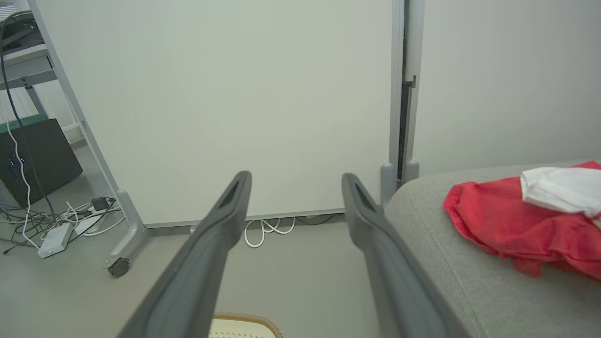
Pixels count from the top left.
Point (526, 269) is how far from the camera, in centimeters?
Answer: approx. 22.1cm
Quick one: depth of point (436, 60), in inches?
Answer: approx. 23.9in
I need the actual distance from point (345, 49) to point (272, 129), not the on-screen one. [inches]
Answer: approx. 12.0in
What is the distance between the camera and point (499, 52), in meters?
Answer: approx. 0.583m
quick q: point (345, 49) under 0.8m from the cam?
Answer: yes
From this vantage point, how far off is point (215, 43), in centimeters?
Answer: approx. 61.5cm
